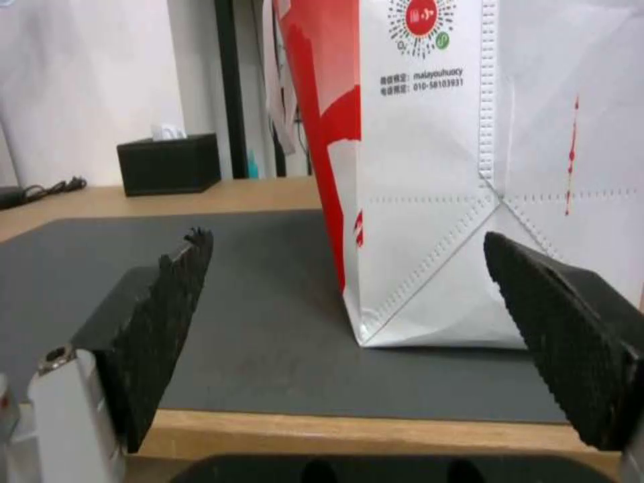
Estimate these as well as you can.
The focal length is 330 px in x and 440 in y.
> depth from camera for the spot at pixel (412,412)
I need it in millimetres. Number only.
250
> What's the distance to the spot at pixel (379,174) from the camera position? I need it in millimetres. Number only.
277
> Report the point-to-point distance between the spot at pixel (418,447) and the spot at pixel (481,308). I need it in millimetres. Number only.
107
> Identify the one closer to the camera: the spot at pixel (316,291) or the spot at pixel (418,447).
spot at pixel (418,447)
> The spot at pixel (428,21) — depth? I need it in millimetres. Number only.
240
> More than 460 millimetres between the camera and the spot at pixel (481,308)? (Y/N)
N
